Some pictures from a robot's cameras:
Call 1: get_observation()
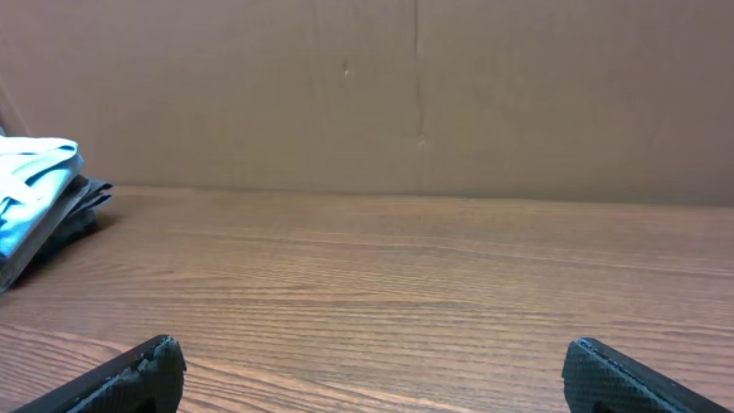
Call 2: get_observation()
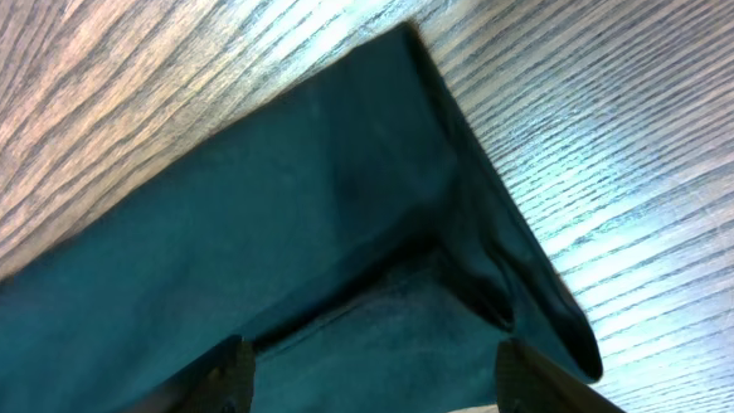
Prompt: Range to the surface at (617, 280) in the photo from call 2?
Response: 6.2 inches

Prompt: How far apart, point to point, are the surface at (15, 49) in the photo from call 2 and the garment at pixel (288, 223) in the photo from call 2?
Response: 4.5 inches

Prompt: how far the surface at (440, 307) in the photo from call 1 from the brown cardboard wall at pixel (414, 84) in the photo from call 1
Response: 12.3 inches

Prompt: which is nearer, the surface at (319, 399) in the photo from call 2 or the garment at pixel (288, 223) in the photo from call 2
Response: the garment at pixel (288, 223) in the photo from call 2

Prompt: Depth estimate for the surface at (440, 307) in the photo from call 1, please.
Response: 15.7 inches

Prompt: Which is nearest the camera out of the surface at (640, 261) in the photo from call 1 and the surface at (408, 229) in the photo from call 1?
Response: the surface at (640, 261) in the photo from call 1

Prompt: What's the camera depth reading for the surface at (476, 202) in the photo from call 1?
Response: 24.0 inches

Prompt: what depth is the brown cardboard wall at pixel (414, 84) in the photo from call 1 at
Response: 22.1 inches

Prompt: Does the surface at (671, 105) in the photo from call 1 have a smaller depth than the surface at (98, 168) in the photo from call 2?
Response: no

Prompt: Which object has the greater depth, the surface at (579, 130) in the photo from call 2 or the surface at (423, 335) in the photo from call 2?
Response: the surface at (423, 335) in the photo from call 2

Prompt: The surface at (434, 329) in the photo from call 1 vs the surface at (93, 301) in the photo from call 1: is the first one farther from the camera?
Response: no

